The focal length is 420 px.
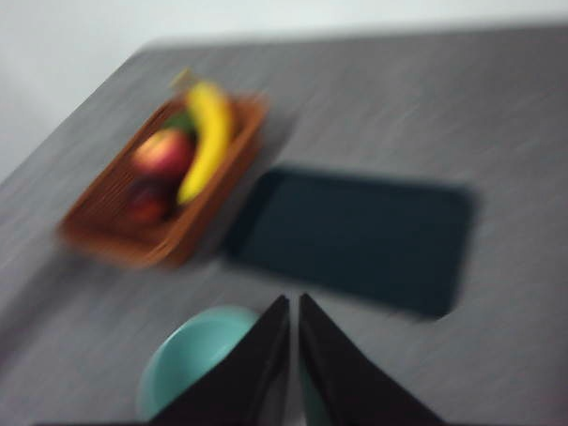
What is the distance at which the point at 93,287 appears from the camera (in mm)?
542

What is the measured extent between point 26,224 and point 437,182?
60.7 centimetres

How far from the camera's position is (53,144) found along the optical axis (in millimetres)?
810

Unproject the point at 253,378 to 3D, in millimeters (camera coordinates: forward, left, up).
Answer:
(79, 6, -31)

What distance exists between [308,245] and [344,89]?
0.932ft

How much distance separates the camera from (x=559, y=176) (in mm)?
433

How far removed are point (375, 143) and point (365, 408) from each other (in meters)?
0.50

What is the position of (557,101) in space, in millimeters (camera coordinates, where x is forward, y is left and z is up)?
(493, -322, 131)

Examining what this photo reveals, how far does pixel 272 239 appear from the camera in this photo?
1.629 feet

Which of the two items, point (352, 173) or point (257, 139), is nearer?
point (352, 173)

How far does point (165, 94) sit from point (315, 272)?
521mm

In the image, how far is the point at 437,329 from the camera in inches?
14.87

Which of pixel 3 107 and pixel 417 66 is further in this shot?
pixel 3 107

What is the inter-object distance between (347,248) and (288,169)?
155 mm

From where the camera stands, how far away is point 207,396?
0.243 feet

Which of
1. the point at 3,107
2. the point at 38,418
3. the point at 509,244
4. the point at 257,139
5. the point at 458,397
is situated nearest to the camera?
the point at 458,397

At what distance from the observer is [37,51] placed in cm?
109.8

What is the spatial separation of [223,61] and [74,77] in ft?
1.83

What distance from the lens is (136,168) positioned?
0.61m

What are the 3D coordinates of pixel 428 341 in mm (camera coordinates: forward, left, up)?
(374, -127, -113)

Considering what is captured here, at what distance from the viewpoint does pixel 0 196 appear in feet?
2.46

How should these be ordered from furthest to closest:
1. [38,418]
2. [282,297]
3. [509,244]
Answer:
1. [38,418]
2. [509,244]
3. [282,297]

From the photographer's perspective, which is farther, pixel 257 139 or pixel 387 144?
pixel 257 139
